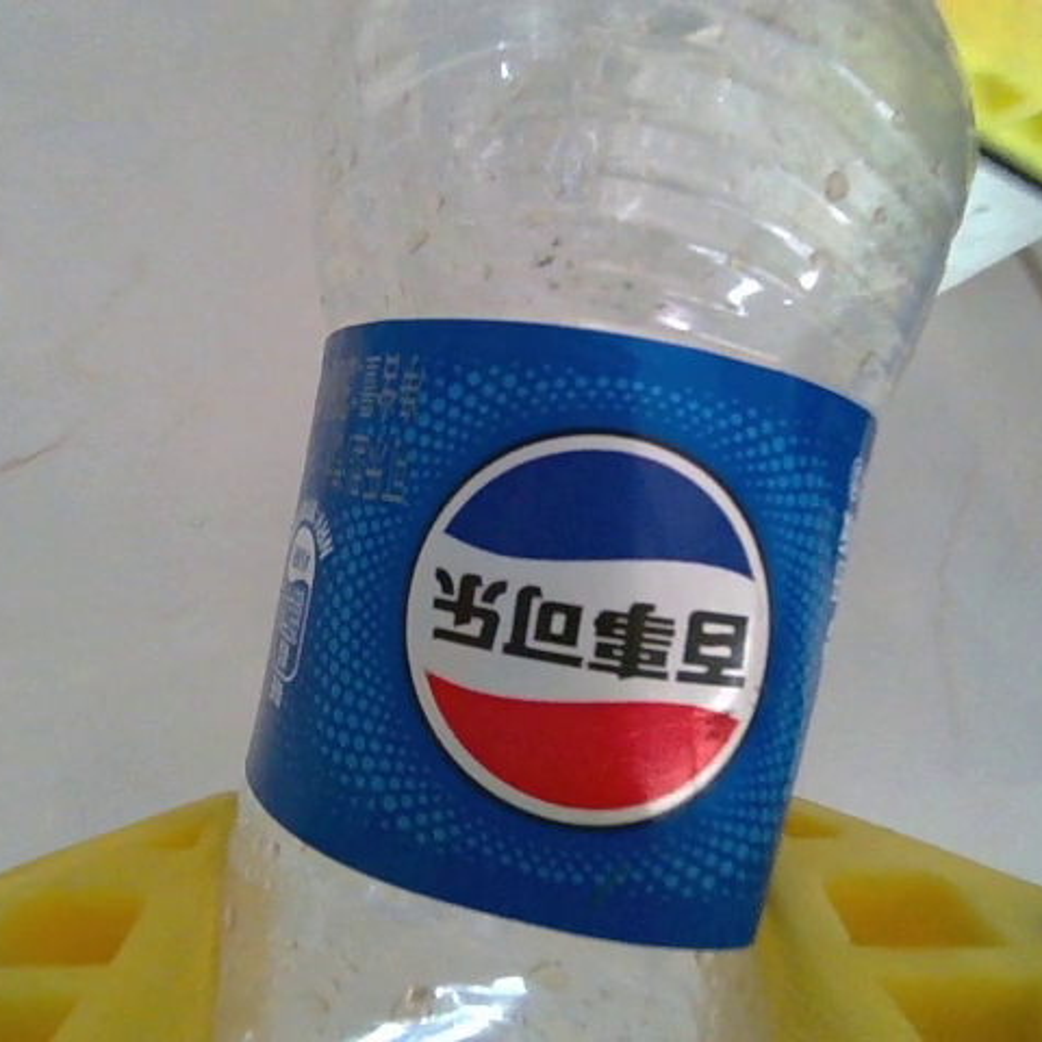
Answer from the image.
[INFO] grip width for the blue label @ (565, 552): 44 millimeters.
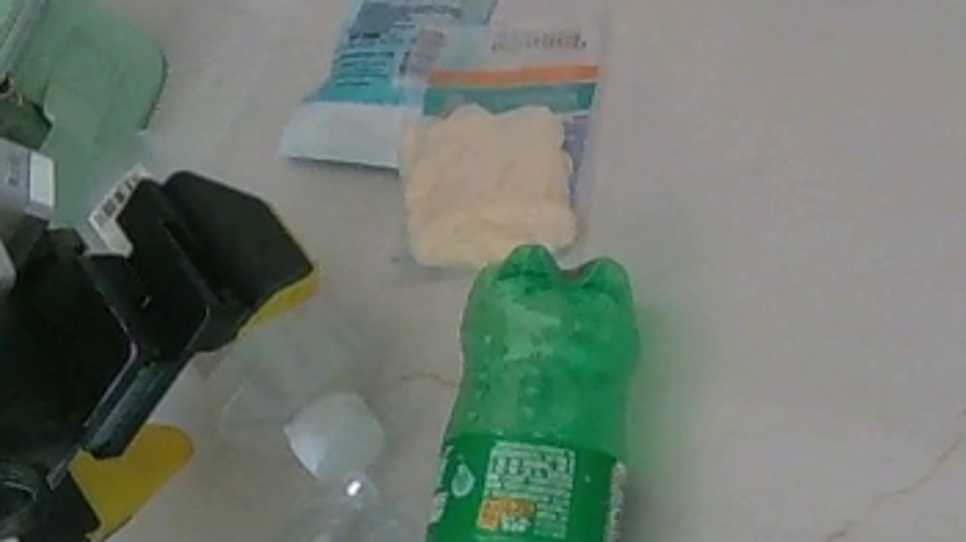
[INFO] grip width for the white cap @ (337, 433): 30 millimeters.
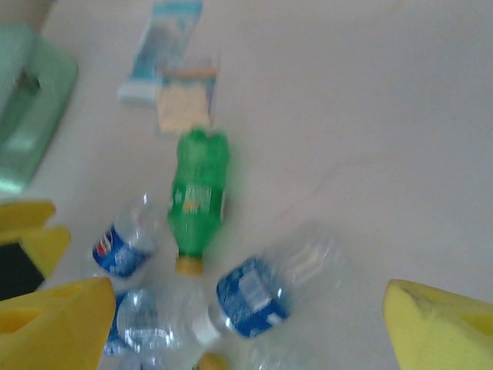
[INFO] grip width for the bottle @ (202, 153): 56 millimeters.
